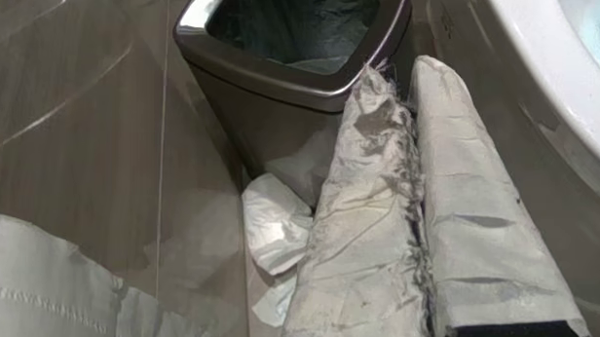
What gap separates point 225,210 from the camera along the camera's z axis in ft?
2.448

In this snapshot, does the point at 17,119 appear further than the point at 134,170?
No

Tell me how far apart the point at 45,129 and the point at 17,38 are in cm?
5.4

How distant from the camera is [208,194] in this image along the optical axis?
69.6 cm

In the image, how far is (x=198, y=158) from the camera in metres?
0.684

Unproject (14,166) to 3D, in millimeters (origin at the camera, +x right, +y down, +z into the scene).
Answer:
(-148, -2, 349)

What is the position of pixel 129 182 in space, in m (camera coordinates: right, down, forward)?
(-0.125, 0.009, 0.492)

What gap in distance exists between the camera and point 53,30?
1.384ft

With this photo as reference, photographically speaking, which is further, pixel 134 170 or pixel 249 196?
pixel 249 196

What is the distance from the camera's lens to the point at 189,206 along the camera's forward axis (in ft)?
2.027

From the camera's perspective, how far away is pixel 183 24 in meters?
0.658

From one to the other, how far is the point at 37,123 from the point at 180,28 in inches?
11.85

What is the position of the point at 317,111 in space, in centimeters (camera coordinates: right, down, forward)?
(1.8, -5.4, 59.9)

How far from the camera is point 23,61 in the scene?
0.379 meters

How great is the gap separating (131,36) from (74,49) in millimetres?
123

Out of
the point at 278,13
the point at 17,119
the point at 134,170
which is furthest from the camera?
the point at 278,13

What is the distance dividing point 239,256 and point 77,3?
37.2 centimetres

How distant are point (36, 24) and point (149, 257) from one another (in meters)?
0.188

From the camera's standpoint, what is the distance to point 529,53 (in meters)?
0.425

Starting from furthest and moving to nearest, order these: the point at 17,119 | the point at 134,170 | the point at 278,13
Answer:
1. the point at 278,13
2. the point at 134,170
3. the point at 17,119

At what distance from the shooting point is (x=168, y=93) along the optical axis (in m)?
0.633

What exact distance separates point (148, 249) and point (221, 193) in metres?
0.259
